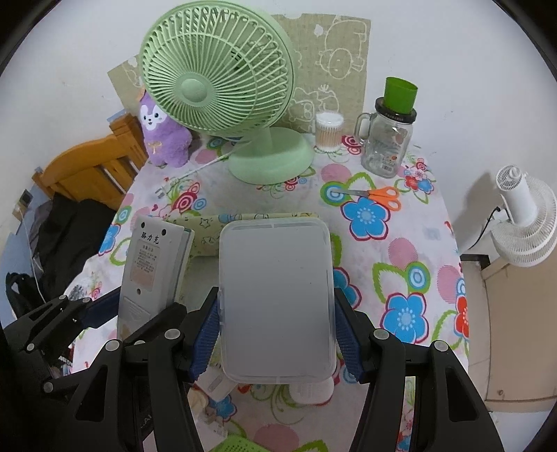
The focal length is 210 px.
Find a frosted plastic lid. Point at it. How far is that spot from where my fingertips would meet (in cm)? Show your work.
Where the fingertips would meet: pixel (278, 296), depth ≈ 12.9 cm
Frosted plastic lid: pixel (275, 264), depth ≈ 10.3 cm
Ahead = object depth − fingertip depth = 10.3 − 12.9 = -2.6 cm
Right of the fingertips ≈ -0.2 cm
Down from the fingertips ≈ -2.4 cm
Straight-line distance = √(ahead² + right² + down²) = √((-2.6)² + (-0.2)² + (-2.4)²) = 3.5 cm
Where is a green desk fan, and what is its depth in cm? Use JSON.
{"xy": [217, 65], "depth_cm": 15.8}
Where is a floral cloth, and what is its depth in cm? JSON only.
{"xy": [397, 270], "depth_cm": 27.5}
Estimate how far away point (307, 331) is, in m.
0.093
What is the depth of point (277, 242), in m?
0.105
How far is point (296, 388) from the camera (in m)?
0.202
